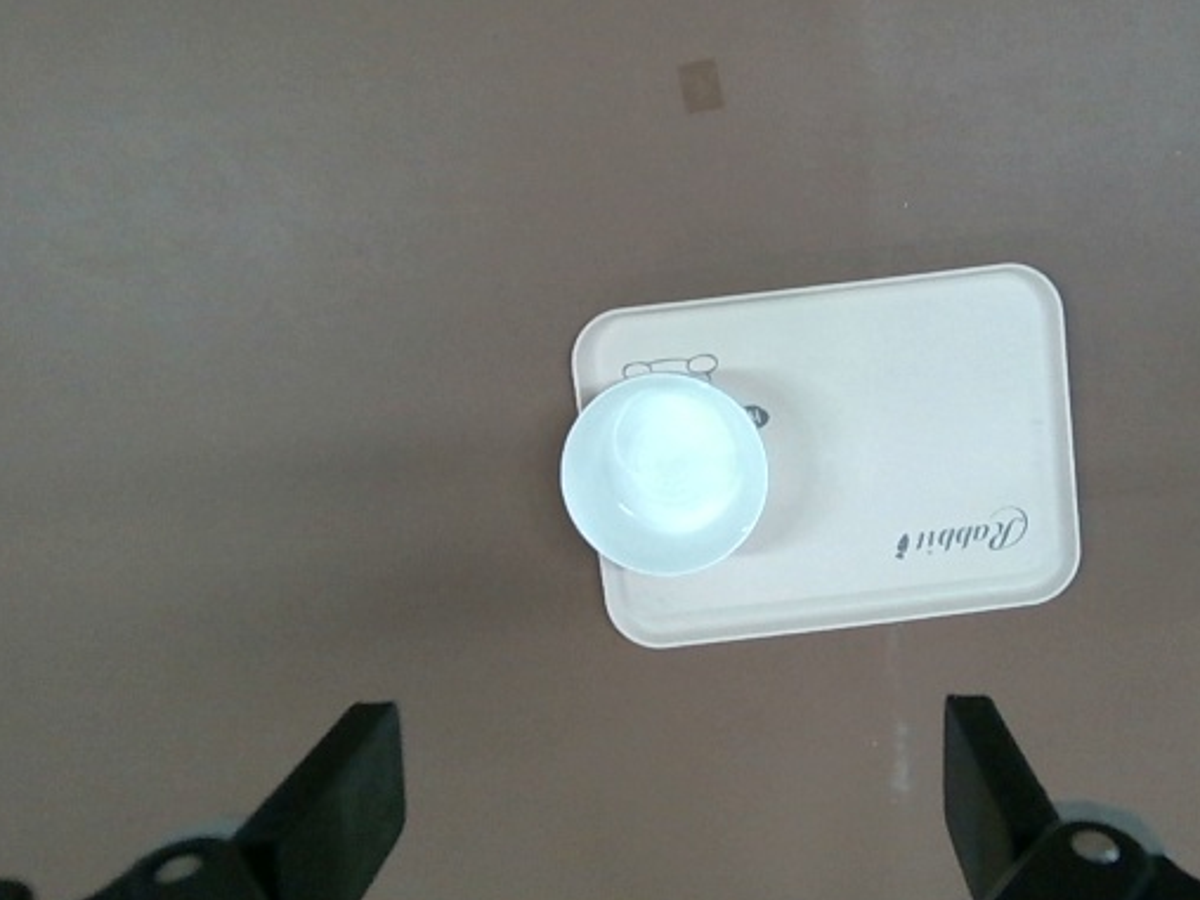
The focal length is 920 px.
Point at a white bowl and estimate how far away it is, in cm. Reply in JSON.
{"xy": [662, 466], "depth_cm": 56.6}
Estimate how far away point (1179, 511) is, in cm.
58.9
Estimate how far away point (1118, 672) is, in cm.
60.1
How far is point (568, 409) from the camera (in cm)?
58.0
